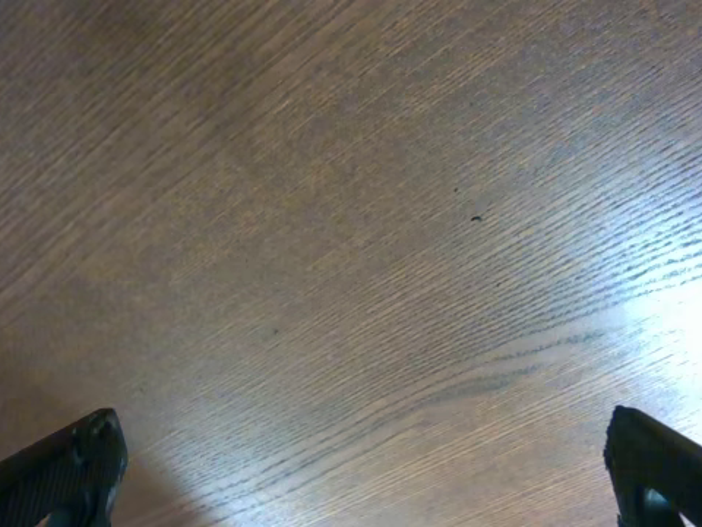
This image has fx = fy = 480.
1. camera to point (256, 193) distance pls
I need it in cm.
20.7 cm
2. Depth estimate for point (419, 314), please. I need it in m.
0.224 m
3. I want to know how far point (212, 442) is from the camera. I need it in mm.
262 mm
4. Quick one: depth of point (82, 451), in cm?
8.5 cm
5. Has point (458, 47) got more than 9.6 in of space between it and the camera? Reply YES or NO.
NO
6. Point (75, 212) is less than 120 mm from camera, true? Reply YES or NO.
NO
